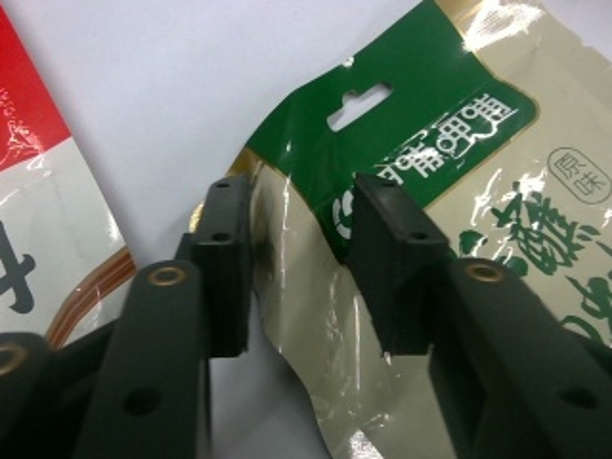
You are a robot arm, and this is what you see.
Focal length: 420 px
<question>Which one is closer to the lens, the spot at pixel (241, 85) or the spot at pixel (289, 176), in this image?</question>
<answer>spot at pixel (289, 176)</answer>
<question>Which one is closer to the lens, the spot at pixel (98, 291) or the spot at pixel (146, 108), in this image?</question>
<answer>spot at pixel (98, 291)</answer>
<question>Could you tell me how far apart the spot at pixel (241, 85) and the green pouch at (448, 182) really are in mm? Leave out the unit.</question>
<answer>64</answer>
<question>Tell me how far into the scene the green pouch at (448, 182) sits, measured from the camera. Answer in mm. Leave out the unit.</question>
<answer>111</answer>
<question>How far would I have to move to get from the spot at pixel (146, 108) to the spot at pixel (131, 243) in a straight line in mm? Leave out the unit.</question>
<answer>40</answer>
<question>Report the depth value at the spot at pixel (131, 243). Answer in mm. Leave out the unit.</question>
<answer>104</answer>
